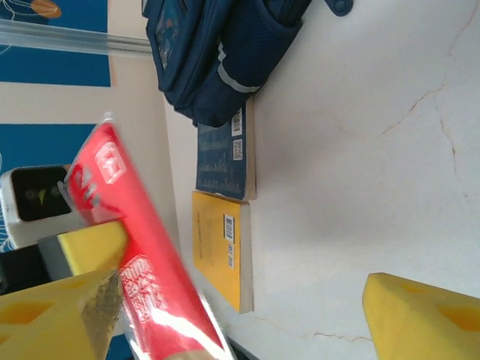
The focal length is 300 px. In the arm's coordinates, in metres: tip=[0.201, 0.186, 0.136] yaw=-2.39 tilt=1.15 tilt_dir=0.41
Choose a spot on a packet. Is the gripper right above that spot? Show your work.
Packet: at (143, 262)
Where the gripper would land: (472, 231)
Offset right in the image ≈ -0.092 m
Offset up in the image ≈ -0.027 m
Image right, in the arm's axes = (cos(yaw), sin(yaw)) = (cos(-2.39), sin(-2.39)) = (-0.731, -0.683)
Image up, in the arm's axes = (-sin(yaw), cos(yaw)) = (0.683, -0.731)
Move = offset right * image right + offset up * image up = -0.092 * (-0.731, -0.683) + (-0.027) * (0.683, -0.731) = (0.049, 0.083) m
Target = tip + move = (0.201, 0.186) + (0.049, 0.083) = (0.250, 0.269) m
Length of the move = sqrt(0.049^2 + 0.083^2) = 0.096 m
Lined up (within 0.02 m)? 0.096 >= 0.02, so no
